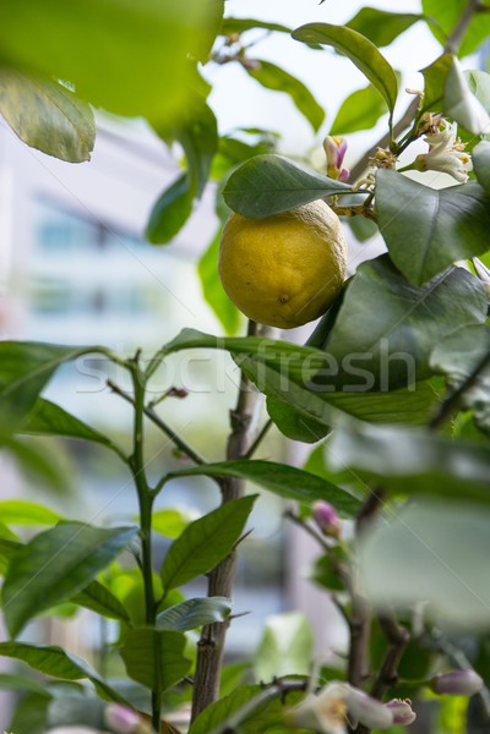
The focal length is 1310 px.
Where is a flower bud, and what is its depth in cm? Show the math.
Position in the image: (457, 683)
Opposite edges: (430, 684), (482, 683)
Apparent span = √((482 - 430)² + (684 - 683)²) = 52 px
Physical span ≈ 2.2 cm
Depth = focal length × physical span / apparent span = 1310 × 2.2 / 52 = 55.4 cm
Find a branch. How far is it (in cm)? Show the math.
Position in the image: (226, 568)
Opposite edges: (192, 718), (255, 326)
Apparent span = √((255 - 192)² + (718 - 326)²) = 397 px
Physical span ≈ 21.9 cm
Depth = focal length × physical span / apparent span = 1310 × 21.9 / 397 = 72.3 cm
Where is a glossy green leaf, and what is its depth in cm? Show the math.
Position in the image: (305, 372)
Opposite edges: (168, 345), (430, 404)
Apparent span = √((430 - 168)² + (404 - 345)²) = 269 px
Physical span ≈ 12.0 cm
Depth = focal length × physical span / apparent span = 1310 × 12.0 / 269 = 58.4 cm
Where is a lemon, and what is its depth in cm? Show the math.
Position in the image: (283, 264)
Opposite edges: (224, 289), (344, 239)
Apparent span = √((344 - 224)² + (289 - 239)²) = 130 px
Physical span ≈ 6.3 cm
Depth = focal length × physical span / apparent span = 1310 × 6.3 / 130 = 63.5 cm
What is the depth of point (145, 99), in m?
0.387
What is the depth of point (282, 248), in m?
0.630
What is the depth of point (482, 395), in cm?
51.5
